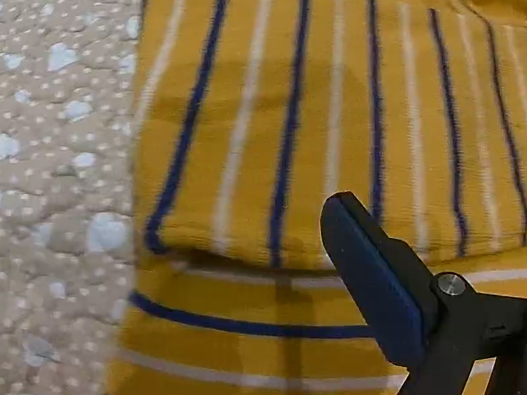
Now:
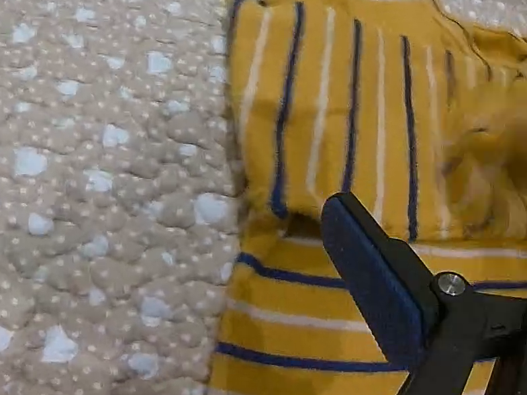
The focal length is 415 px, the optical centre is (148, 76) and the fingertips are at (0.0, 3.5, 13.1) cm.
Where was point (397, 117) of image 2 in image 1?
[359, 101]
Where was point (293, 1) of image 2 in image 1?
out of view
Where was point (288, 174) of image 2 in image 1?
[179, 195]
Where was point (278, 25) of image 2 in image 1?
out of view
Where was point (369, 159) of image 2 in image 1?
[314, 159]
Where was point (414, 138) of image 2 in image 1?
[382, 127]
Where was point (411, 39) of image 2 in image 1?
out of view
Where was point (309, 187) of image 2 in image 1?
[221, 205]
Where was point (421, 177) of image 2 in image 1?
[391, 175]
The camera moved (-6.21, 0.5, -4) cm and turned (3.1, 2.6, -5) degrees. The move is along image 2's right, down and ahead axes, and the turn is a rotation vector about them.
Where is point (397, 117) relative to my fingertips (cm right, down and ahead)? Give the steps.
In image 1: (359, 101)
Lens distortion: too large to triangulate
Depth by eye ≈ 21.3 cm
Right of the camera ≈ 14.8 cm
Down from the camera ≈ 2.4 cm
From the fingertips = (right, down, depth) − fingertips = (14.8, 2.4, 21.3) − (0.0, 3.5, 13.1) = (14.8, -1.1, 8.2) cm
If I closed now, would that point be between the fingertips? no
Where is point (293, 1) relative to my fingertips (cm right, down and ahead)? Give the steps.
In image 1: out of view, so can't triangulate
Depth by eye ≈ 26.0 cm
Right of the camera ≈ 9.6 cm
Down from the camera ≈ -4.9 cm
From the fingertips = (right, down, depth) − fingertips = (9.6, -4.9, 26.0) − (0.0, 3.5, 13.1) = (9.6, -8.4, 12.9) cm
If I closed now, would that point be between the fingertips? no
